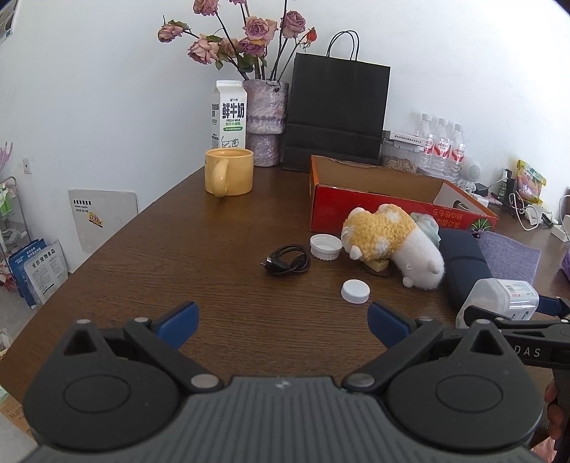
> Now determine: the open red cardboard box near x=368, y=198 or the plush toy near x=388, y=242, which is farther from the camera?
The open red cardboard box
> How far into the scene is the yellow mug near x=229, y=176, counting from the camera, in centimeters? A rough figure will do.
47 centimeters
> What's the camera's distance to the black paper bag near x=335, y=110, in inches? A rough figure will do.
25 inches
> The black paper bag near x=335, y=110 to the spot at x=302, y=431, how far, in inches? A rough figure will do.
28 inches
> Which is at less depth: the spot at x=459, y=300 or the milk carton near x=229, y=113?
The spot at x=459, y=300
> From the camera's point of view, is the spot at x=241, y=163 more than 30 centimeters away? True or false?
True
